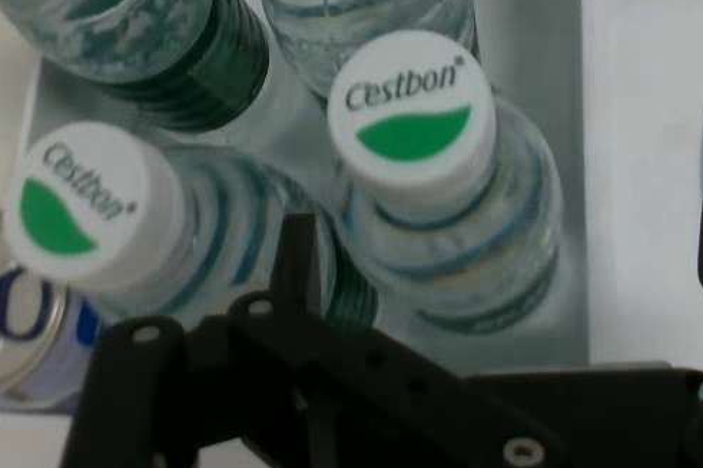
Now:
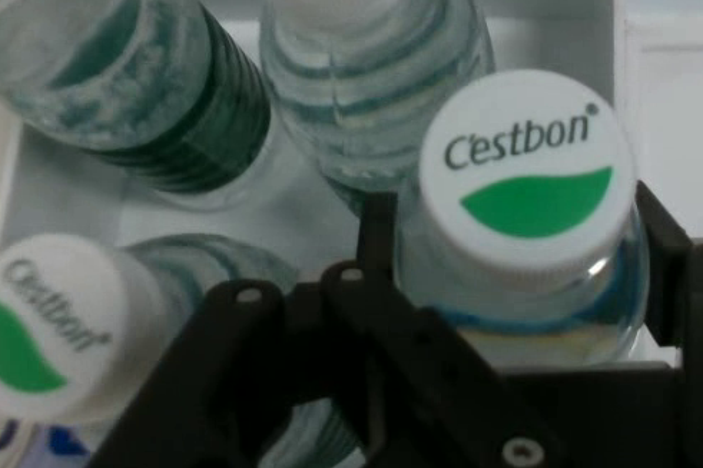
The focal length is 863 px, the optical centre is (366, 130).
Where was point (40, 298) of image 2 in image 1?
[75, 176]
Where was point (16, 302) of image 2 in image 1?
[53, 180]
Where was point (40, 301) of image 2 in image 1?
[75, 178]
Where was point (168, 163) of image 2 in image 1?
[175, 98]
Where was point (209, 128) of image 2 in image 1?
[213, 64]
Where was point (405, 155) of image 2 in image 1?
hidden
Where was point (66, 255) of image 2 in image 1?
[98, 139]
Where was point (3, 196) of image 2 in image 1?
[25, 131]
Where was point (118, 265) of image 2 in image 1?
[142, 148]
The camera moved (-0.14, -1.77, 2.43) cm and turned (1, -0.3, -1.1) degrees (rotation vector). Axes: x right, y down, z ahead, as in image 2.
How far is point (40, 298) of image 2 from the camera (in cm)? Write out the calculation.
Match in image 1: (75, 176)
Lens distortion: small
With the camera's turn undone = (75, 176) rotated by (-1, 0.3, 1.1) degrees = (79, 185)
Disparity in y = 185 - 298 = -113 px
Pixels from centre = 185 - 130 = 55 px
Depth = (focal length * move down - pixels from centre * move ahead) / disparity = (863 * (-1.77) - 55 * 2.43) / (-113) = (-1527.51 - 133.65) / (-113) = -1661.16 / (-113) = 14.7 cm
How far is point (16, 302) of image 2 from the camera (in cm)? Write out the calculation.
Match in image 1: (53, 180)
Lens distortion: small
With the camera's turn undone = (53, 180) rotated by (-1, 0.3, 1.1) degrees = (57, 189)
Disparity in y = 189 - 302 = -113 px
Pixels from centre = 189 - 130 = 59 px
Depth = (focal length * move down - pixels from centre * move ahead) / disparity = (863 * (-1.77) - 59 * 2.43) / (-113) = (-1527.51 - 143.37) / (-113) = -1670.88 / (-113) = 14.8 cm
